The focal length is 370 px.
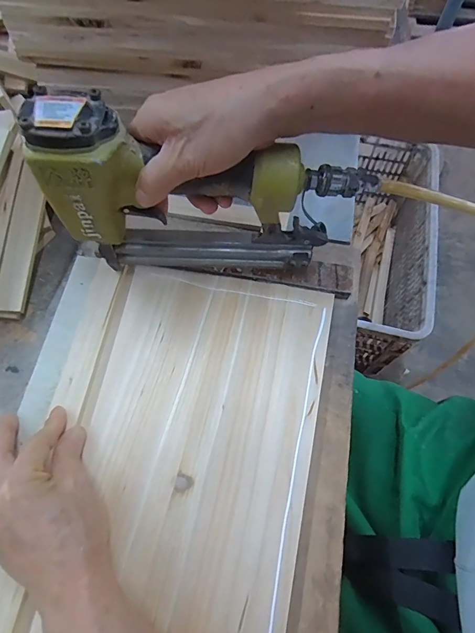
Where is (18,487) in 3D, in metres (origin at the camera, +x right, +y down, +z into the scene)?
(-0.146, 0.114, 0.249)

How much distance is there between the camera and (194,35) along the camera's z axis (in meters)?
0.413

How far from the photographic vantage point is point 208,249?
36.0 centimetres

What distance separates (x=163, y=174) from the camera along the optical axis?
25.7 centimetres

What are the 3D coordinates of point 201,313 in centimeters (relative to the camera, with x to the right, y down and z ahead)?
(-3.8, -0.3, 38.7)

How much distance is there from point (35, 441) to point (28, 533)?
66 millimetres

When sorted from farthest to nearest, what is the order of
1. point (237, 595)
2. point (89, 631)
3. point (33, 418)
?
point (33, 418) → point (237, 595) → point (89, 631)

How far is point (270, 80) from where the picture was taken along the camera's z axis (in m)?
0.229

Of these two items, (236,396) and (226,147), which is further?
(236,396)

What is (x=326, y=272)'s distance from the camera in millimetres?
397

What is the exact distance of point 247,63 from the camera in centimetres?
43.2

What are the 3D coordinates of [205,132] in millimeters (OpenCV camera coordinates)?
(-21, -117, 239)

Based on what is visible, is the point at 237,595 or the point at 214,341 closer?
the point at 237,595

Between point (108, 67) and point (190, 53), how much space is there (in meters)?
0.108

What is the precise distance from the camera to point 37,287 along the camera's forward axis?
40.6 cm

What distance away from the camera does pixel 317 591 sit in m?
0.288

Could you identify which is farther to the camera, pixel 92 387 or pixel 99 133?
pixel 92 387

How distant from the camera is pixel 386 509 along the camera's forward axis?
1.263 ft

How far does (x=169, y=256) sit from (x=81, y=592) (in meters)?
0.267

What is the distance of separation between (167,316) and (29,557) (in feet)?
0.723

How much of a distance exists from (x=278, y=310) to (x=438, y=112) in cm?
21.0

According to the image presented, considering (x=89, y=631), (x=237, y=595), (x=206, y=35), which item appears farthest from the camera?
(x=206, y=35)

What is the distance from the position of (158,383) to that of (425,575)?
288mm
